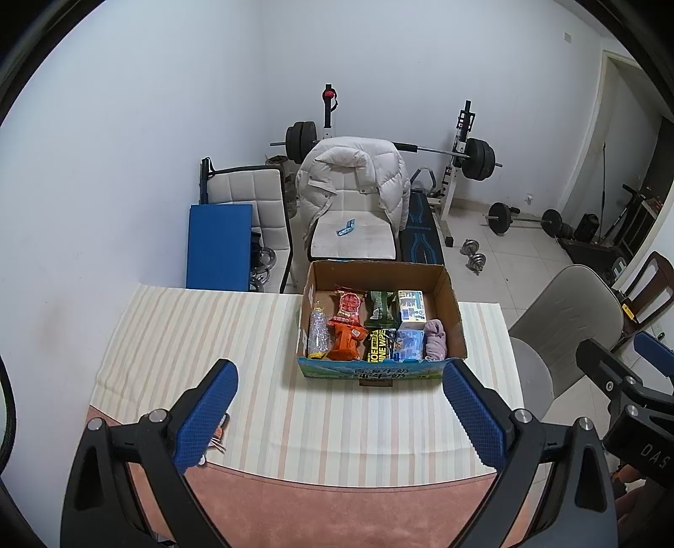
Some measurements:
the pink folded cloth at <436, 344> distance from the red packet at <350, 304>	209 millimeters
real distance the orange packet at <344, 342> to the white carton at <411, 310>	167 millimeters
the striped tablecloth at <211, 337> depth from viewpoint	567 millimeters
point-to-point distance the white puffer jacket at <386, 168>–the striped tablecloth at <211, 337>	1047 millimeters
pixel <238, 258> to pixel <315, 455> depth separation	559 millimeters
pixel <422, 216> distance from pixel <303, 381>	1491 millimeters
